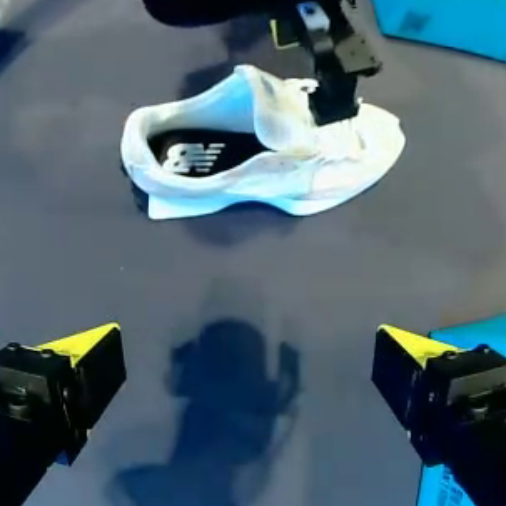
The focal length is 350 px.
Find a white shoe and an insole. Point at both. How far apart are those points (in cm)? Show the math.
White shoe: at (244, 142), depth ≈ 34.8 cm
Insole: at (191, 152), depth ≈ 33.9 cm
Gap across the image ≈ 5.3 cm
Depth gap = 34.8 − 33.9 = 0.9 cm
Straight-line distance = √(gap across the image² + depth gap²) = √(5.3² + 0.9²) = 5.4 cm
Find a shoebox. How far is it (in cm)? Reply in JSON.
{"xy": [485, 5], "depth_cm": 35.2}
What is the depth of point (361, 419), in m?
0.31
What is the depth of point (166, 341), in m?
0.33
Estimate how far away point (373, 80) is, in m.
0.43
